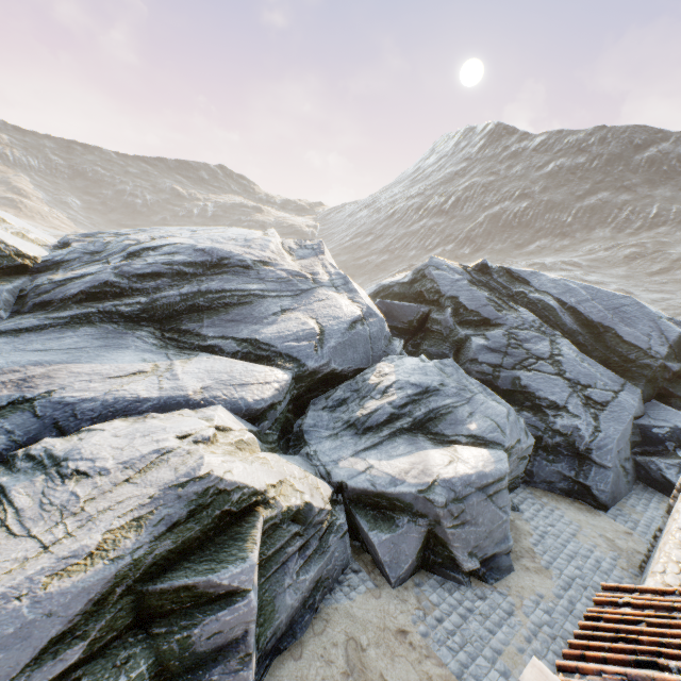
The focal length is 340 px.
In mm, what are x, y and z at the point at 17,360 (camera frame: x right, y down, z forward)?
(-8410, 513, 8867)

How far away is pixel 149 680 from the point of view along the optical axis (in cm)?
422

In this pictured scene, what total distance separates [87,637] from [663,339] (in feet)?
67.0

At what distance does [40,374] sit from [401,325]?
1404 centimetres

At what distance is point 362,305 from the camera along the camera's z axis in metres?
13.6

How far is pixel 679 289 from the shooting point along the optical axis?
4338cm

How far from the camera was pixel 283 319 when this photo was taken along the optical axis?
1242 centimetres

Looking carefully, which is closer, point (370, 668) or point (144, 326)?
point (370, 668)

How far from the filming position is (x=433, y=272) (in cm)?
1777

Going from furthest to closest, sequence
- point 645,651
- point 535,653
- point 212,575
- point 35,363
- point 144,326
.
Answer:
point 144,326
point 35,363
point 535,653
point 212,575
point 645,651

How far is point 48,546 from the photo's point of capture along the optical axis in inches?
164

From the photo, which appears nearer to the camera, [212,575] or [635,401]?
[212,575]

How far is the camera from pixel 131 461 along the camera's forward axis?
18.2 feet

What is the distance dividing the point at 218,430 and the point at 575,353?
46.0 ft

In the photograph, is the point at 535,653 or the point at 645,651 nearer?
the point at 645,651

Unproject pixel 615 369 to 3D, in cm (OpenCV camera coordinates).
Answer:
(1180, 125, 1460)

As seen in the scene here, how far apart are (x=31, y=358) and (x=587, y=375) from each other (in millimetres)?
18247

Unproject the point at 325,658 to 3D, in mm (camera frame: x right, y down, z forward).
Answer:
(-274, 5637, 6043)

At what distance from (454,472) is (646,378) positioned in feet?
37.5

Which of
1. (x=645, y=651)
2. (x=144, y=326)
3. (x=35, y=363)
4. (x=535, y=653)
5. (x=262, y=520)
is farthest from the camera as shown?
(x=144, y=326)

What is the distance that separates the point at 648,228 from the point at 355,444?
81132 millimetres

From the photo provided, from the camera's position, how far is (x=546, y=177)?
79.3 metres

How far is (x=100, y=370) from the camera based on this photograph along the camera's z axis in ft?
28.7
